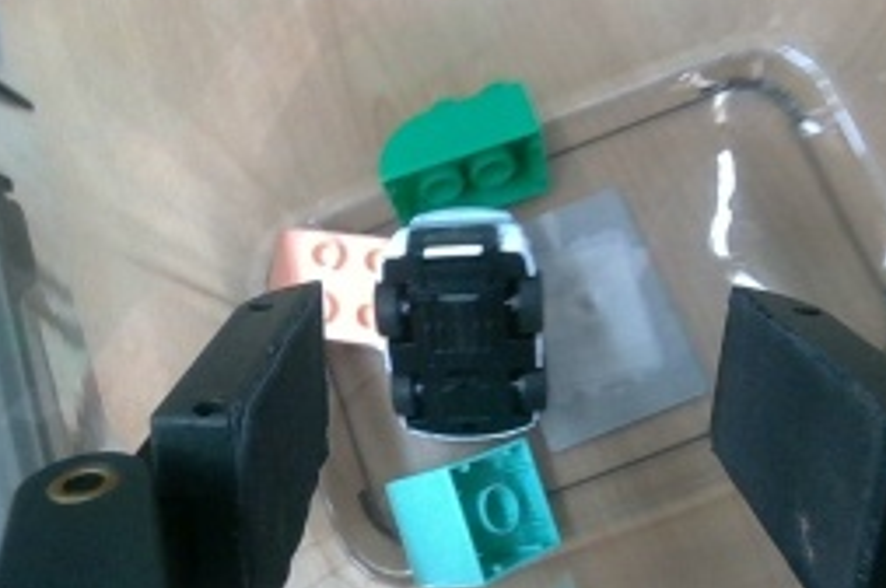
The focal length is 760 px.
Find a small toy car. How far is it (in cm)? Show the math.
Location: (460, 281)
Edge pixels: (376, 323), (541, 323)
Span in pixels = 541 - 376 = 165 px
Actual span ≈ 4.3 cm
Distance = focal length · actual span / span in pixels = 760 · 4.3 / 165 = 19.8 cm
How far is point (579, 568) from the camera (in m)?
0.223
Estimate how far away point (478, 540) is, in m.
0.200
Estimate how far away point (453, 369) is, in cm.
20.6
